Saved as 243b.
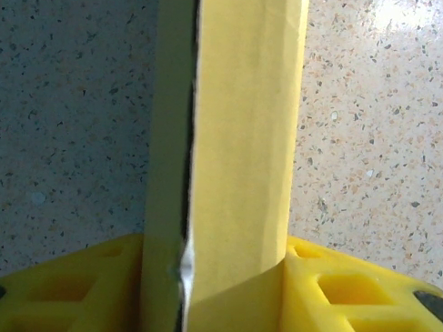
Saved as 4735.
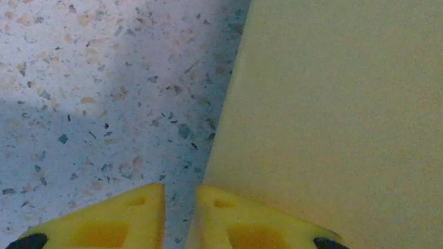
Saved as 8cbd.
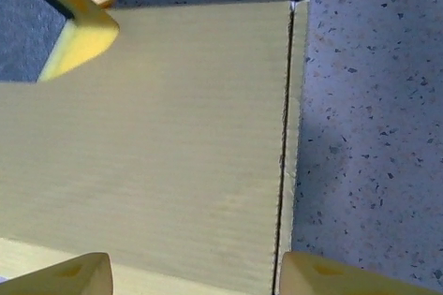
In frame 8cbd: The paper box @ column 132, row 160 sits 185 millimetres from the camera.
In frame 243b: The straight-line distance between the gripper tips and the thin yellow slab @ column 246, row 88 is 50 millimetres.
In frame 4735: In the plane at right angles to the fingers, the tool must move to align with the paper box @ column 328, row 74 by 42 millimetres right and 32 millimetres up.
